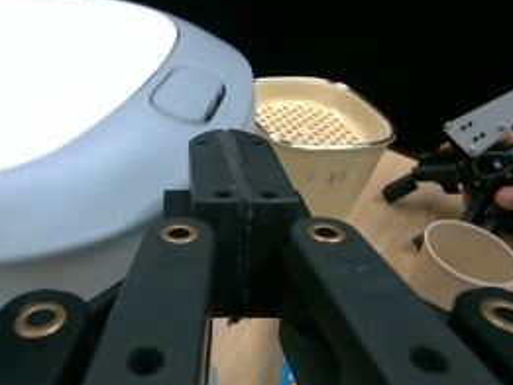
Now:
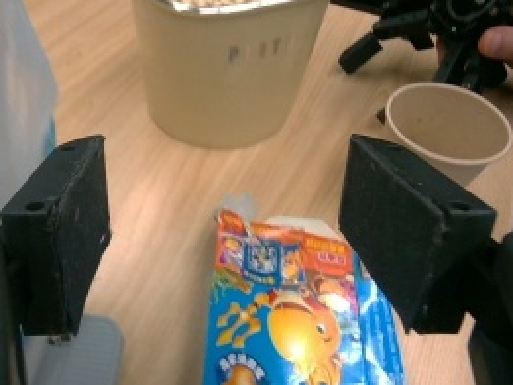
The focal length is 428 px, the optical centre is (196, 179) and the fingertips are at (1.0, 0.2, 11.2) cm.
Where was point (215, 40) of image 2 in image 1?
[298, 166]
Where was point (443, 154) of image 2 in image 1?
[468, 276]
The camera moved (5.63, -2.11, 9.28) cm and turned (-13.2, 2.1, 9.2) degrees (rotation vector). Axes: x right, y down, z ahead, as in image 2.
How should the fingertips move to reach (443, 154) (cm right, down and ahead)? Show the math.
Match in image 1: (468, 276)
Lens distortion: small, but the parallax is too slight for a reliable depth
Depth by eye ≈ 30.9 cm
Right of the camera = (x - centre x) * depth / focal length = (443 - 196) * 30.9 / 428 = 17.8 cm
Down from the camera = (y - centre y) * depth / focal length = (154 - 179) * 30.9 / 428 = -1.8 cm
Offset = (right, down, depth) - fingertips = (17.8, -1.8, 30.9) - (1.0, 0.2, 11.2) = (16.8, -2.0, 19.7) cm
Would closing now pinch that exact spot? no
